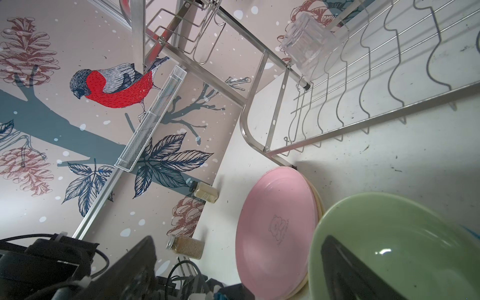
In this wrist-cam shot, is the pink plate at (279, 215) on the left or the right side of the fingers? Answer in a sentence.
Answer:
To center on the pink plate at (279, 215), the arm must translate right.
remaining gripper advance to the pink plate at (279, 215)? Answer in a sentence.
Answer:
The forward offset of the pink plate at (279, 215) from the gripper's fingertips along the tool axis is 16.1 centimeters.
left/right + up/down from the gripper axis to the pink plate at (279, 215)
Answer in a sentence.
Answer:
It's 7.6 centimeters to the right and 15.5 centimeters down in the gripper's frame.
